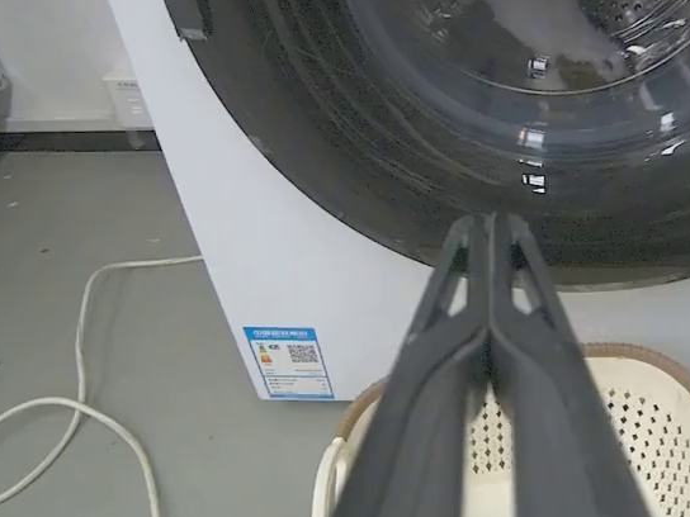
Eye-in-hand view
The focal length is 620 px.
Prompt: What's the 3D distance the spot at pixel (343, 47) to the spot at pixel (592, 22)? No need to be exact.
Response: 0.17 m

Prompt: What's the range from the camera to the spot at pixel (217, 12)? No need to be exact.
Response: 0.39 m

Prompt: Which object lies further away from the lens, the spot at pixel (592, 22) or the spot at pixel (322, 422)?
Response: The spot at pixel (322, 422)

